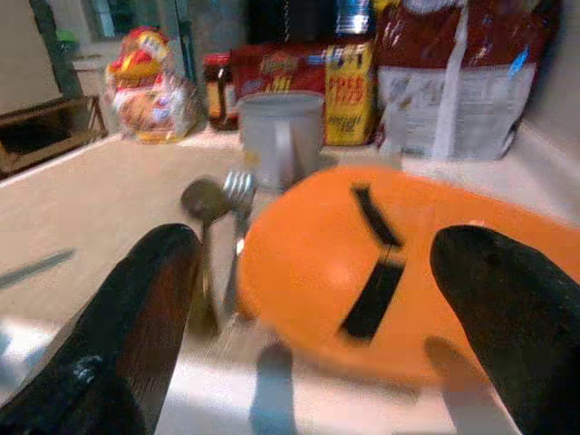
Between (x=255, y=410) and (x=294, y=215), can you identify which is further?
(x=294, y=215)

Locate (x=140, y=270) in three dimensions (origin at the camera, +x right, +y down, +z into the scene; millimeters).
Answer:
(-28, 11, 70)

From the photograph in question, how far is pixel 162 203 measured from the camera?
33.7cm

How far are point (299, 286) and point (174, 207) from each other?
6.71 inches

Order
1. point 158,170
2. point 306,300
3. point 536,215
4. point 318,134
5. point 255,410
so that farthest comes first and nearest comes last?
point 158,170 > point 318,134 > point 536,215 > point 306,300 > point 255,410

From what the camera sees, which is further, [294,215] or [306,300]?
[294,215]

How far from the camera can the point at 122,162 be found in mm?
447

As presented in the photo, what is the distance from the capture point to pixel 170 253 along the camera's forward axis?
79 millimetres

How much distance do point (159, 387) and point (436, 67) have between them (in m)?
0.401

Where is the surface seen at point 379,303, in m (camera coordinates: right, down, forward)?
(0.048, 0.048, 0.195)

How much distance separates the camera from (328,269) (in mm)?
224

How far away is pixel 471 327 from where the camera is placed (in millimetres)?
86

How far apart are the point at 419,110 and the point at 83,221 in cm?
34.9

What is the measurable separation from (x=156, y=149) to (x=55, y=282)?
284 mm

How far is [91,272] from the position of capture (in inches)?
9.54

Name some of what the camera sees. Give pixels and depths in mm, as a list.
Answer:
- spoon (205, 208): 305 mm
- fork (236, 195): 331 mm
- dark strip (372, 302): 196 mm

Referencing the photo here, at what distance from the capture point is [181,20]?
558 mm

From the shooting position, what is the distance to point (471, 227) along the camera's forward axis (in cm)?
9.1
